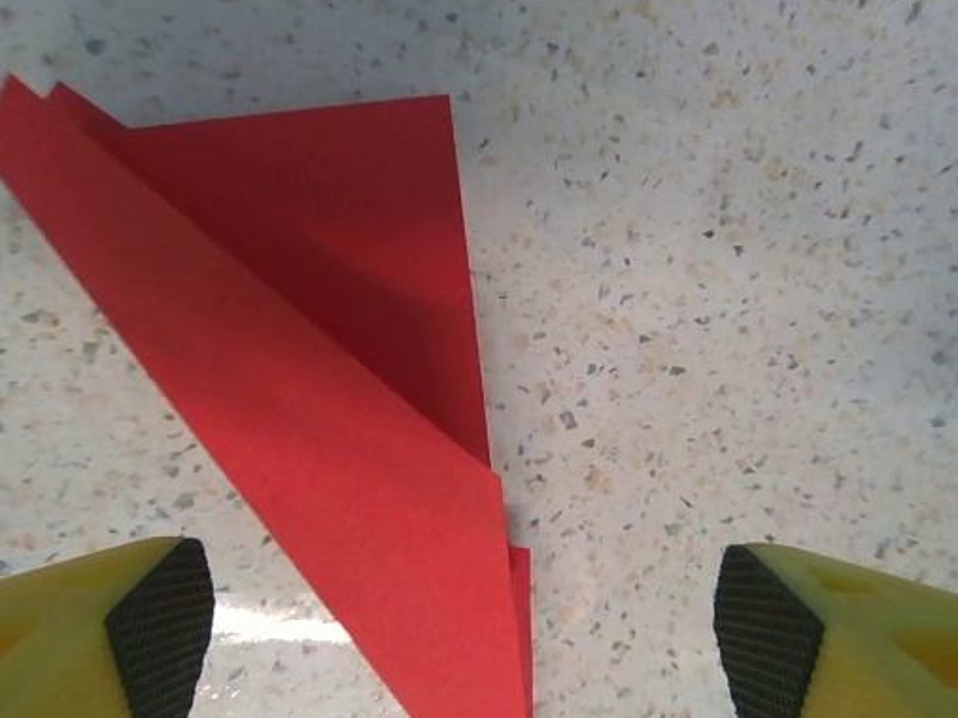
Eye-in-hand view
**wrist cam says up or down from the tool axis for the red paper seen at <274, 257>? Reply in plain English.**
Up, in the image.

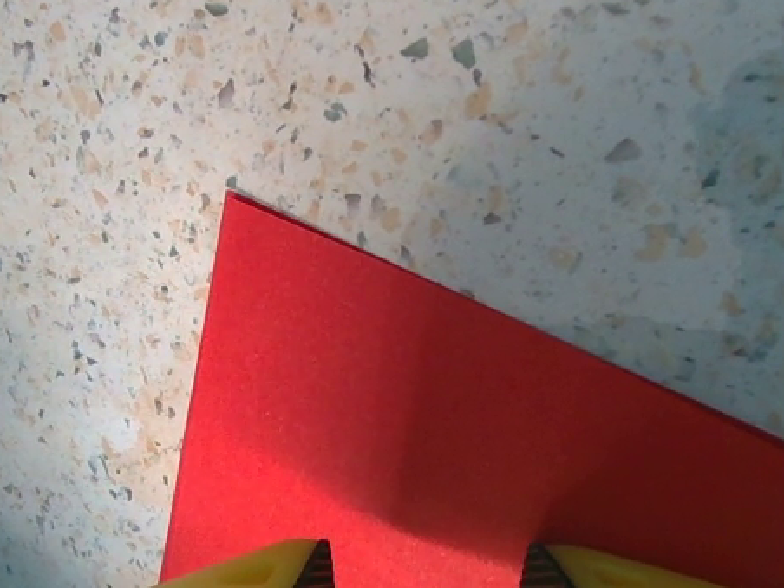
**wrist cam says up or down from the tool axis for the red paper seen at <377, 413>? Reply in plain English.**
Up, in the image.

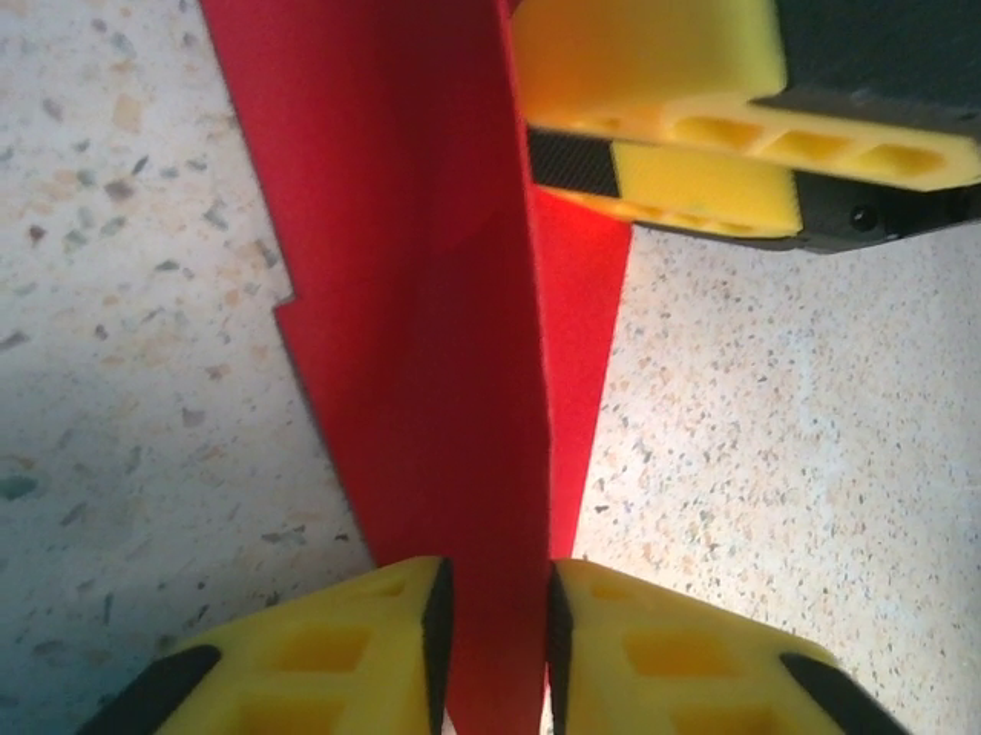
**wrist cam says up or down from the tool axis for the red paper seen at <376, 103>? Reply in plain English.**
Up, in the image.

